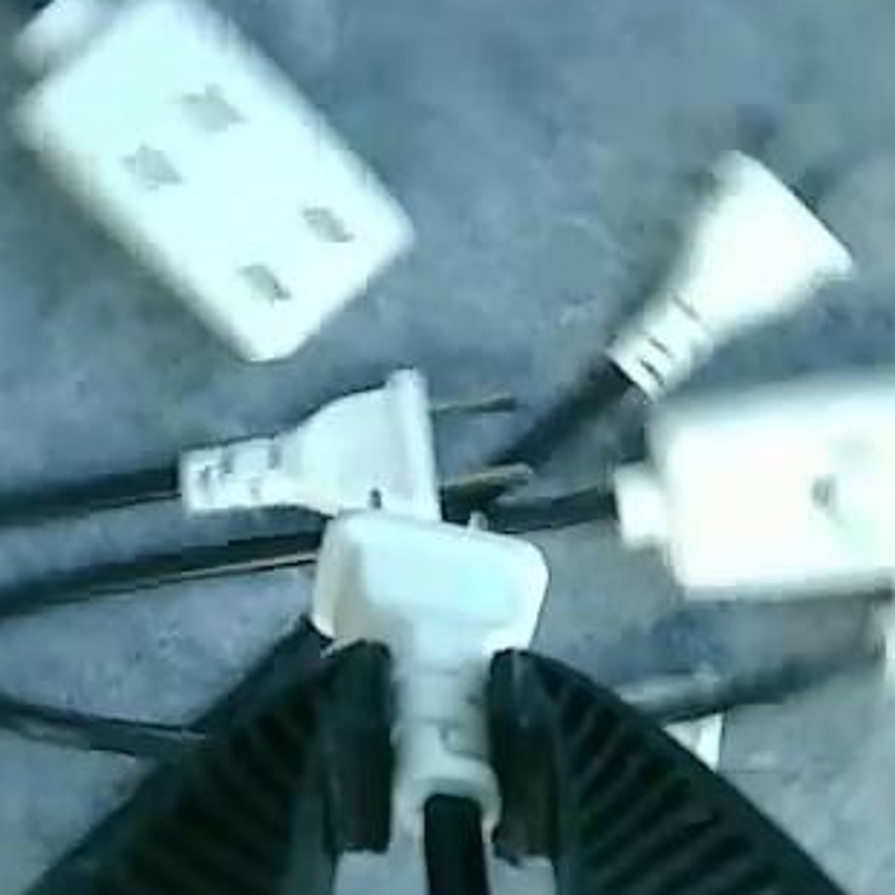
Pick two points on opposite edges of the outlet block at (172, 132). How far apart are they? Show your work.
Real span ~ 5.8 cm
Edges: (44, 4), (344, 304)
Span in pixels = sqrt((344 - 44)**2 + (304 - 4)**2) = 424 px
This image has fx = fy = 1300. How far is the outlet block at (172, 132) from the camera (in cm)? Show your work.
Distance from the camera = focal length * real span / span in pixels = 1300 * 5.8 / 424 = 17.8 cm
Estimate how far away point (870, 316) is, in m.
0.228
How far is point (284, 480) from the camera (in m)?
0.200
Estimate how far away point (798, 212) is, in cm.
21.1
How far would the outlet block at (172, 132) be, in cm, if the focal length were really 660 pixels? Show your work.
Distance from the camera = focal length * real span / span in pixels = 660 * 5.8 / 424 = 9.0 cm
